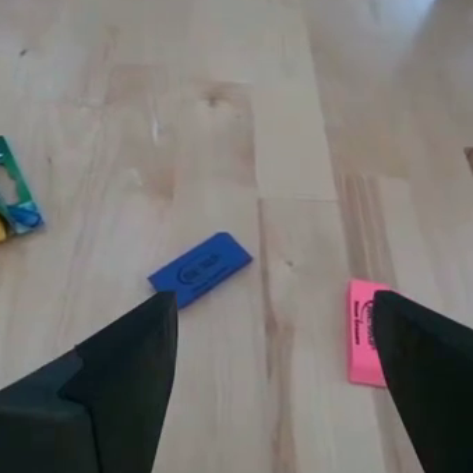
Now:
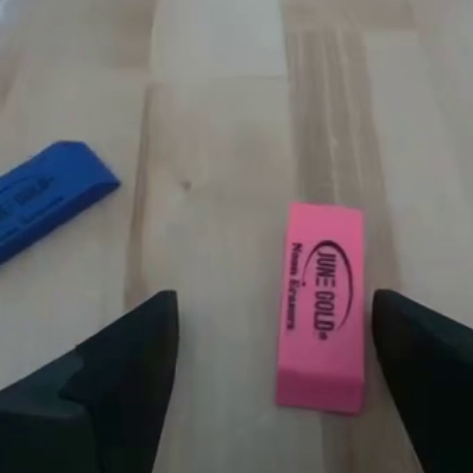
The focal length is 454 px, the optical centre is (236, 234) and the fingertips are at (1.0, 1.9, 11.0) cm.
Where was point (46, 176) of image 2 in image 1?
[215, 253]
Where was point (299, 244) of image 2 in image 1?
[357, 301]
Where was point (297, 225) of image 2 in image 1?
[355, 291]
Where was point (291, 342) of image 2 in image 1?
[358, 351]
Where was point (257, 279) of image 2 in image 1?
[334, 319]
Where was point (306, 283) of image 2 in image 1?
[363, 321]
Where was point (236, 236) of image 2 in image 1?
[321, 295]
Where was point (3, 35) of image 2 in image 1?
[160, 155]
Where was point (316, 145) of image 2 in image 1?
[357, 245]
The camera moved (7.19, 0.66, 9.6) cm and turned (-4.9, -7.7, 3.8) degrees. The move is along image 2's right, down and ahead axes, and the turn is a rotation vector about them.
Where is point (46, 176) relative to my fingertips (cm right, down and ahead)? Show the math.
Match in image 1: (215, 253)
Lens distortion: small
Corrected for the turn = (215, 253) rotated by (4.9, 7.7, -3.8) degrees = (276, 213)
Disparity in x = 276 − 46 = 230 px
Pixels from centre = 276 − 236 = 40 px
Depth = (focal length × move right − pixels from centre × move ahead) / disparity = (454 × 7.19 − 40 × 9.6) / 230 = (3264.26 − 384) / 230 = 2880.26 / 230 = 12.5 cm
Right of the camera = (x − centre x) × depth / focal length = (46 − 236) × 12.5 / 454 = -5.2 cm
Down from the camera = (y − centre y) × depth / focal length = (176 − 234) × 12.5 / 454 = -1.6 cm
Offset = (right, down, depth) − fingertips = (-5.2, -1.6, 12.5) − (1.0, 1.9, 11.0) = (-6.2, -3.5, 1.5) cm
Would closing now pinch that exact spot? no
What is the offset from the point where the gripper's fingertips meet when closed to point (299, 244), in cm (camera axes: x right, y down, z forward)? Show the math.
Match in image 1: (357, 301)
Lens distortion: small
Corrected for the turn = (357, 301) rotated by (4.9, 7.7, -3.8) degrees = (427, 253)
Disparity in x = 427 − 299 = 128 px
Pixels from centre = 427 − 236 = 191 px
Depth = (focal length × move right − pixels from centre × move ahead) / disparity = (454 × 7.19 − 191 × 9.6) / 128 = (3264.26 − 1833.6) / 128 = 1430.66 / 128 = 11.2 cm
Right of the camera = (x − centre x) × depth / focal length = (299 − 236) × 11.2 / 454 = 1.6 cm
Down from the camera = (y − centre y) × depth / focal length = (244 − 234) × 11.2 / 454 = 0.2 cm
Offset = (right, down, depth) − fingertips = (1.6, 0.2, 11.2) − (1.0, 1.9, 11.0) = (0.6, -1.7, 0.2) cm
Would closing now pinch that exact spot? maybe
